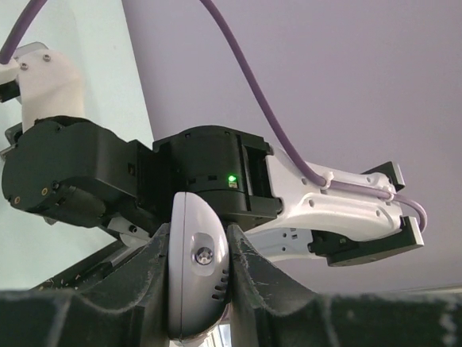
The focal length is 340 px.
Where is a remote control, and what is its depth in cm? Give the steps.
Position in the image: (197, 278)
Opposite edges: (197, 335), (199, 197)
Size in the image = sqrt((199 - 197)^2 + (335 - 197)^2) = 138 px
Actual size: about 4.3 cm
Depth = focal length * actual size / size in the image = 340 * 4.3 / 138 = 10.6 cm
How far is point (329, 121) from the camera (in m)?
0.78
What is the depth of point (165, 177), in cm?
25.7
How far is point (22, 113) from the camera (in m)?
0.25
